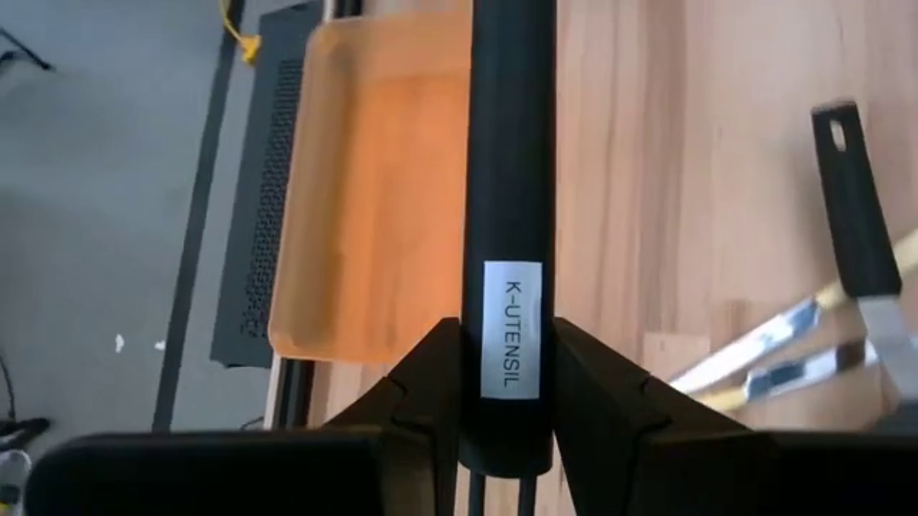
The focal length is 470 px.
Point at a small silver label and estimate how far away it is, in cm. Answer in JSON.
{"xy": [511, 331], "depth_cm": 9.4}
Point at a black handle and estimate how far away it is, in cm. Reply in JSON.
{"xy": [865, 258], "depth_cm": 26.7}
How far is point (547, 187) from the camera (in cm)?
10.0
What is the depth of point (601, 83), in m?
0.357
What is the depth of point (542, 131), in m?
0.100
